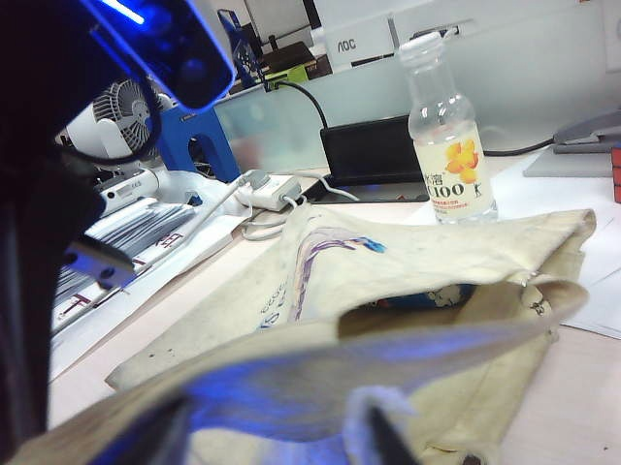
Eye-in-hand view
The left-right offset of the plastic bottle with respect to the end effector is 125 millimeters to the right.
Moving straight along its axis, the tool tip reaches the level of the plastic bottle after 363 millimeters.
